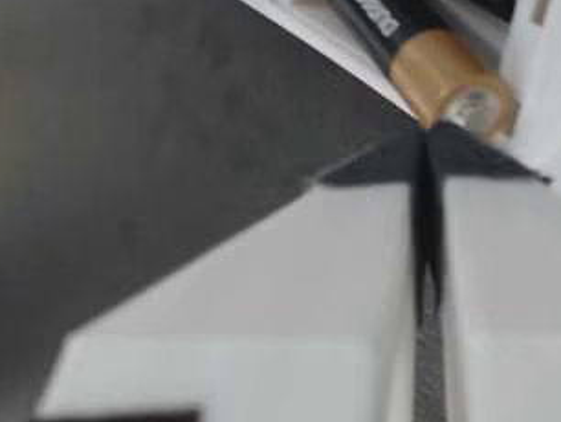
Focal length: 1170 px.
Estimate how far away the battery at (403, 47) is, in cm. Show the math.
True size: about 1.2 cm
Opposite edges: (382, 66), (439, 16)
Apparent size = sqrt((439 - 382)^2 + (66 - 16)^2) = 76 px
Depth = focal length * true size / apparent size = 1170 * 1.2 / 76 = 18.5 cm
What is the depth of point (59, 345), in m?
0.372
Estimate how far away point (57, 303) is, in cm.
36.6
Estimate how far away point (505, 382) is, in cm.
6.5
